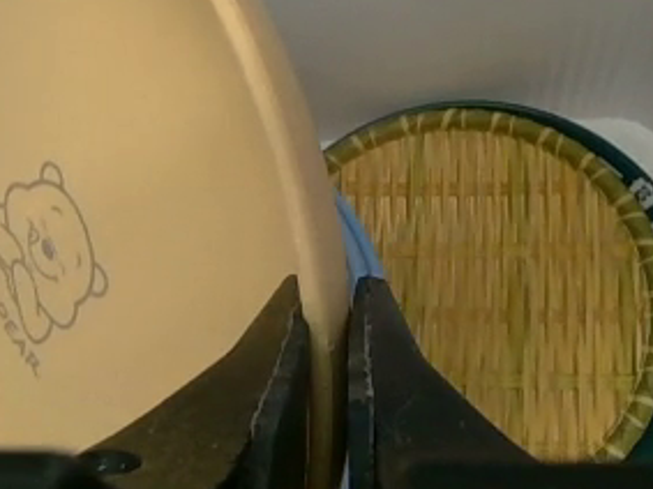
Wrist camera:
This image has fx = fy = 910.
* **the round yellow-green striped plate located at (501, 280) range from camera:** 0.376 m
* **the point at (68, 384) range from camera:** 0.198 m
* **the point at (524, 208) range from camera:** 0.379 m
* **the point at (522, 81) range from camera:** 0.400 m
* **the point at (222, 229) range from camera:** 0.164 m
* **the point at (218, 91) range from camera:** 0.158 m
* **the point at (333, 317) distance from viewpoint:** 0.124 m
